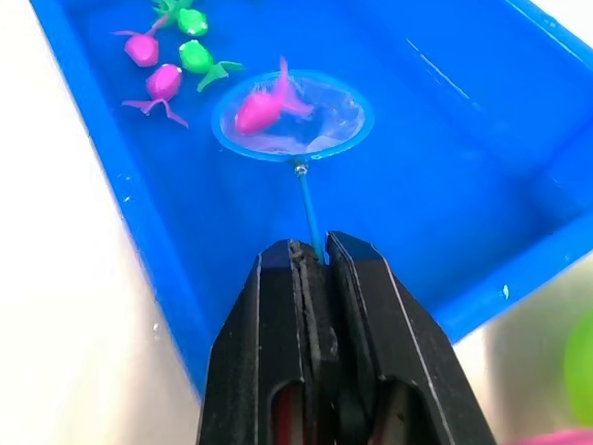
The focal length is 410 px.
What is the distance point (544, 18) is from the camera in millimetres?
179

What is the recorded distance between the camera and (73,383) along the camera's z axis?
0.168 metres

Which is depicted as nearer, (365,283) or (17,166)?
(365,283)

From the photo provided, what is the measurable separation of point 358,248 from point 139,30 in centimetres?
23.5

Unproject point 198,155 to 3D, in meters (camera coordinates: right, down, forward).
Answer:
(-0.052, -0.035, 0.211)

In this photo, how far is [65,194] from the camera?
20.8cm

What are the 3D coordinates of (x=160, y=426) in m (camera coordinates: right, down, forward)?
(-0.054, 0.082, 0.161)

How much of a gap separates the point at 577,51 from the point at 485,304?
12.3 cm

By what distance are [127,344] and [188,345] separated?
0.077 metres

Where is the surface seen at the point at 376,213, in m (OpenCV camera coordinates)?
(0.039, -0.004, 0.201)

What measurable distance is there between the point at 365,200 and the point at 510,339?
0.292 feet

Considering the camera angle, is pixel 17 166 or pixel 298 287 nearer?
pixel 298 287

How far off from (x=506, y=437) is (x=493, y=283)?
0.076 metres

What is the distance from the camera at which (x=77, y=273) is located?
0.624 feet

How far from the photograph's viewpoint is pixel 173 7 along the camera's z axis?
251 mm

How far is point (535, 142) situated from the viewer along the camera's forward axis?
8.00 inches

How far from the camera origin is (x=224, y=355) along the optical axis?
61mm

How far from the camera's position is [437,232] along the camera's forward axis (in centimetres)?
19.6

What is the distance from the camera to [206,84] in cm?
22.8

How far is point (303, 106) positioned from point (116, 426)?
0.532 feet

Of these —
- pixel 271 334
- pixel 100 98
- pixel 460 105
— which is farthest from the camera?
pixel 460 105

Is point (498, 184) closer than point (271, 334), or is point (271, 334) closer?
point (271, 334)

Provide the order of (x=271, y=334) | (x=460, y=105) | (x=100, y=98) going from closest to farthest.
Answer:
(x=271, y=334) → (x=100, y=98) → (x=460, y=105)
